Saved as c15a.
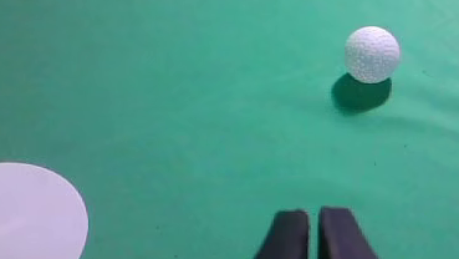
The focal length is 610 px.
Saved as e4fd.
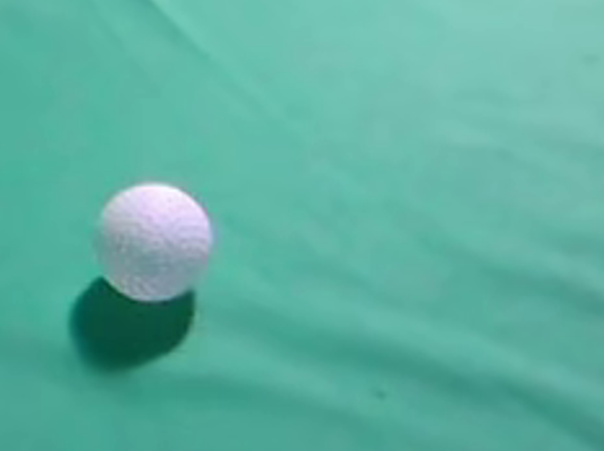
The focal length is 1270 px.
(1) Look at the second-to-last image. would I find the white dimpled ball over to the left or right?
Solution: right
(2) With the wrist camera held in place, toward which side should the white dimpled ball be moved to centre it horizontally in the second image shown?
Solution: right
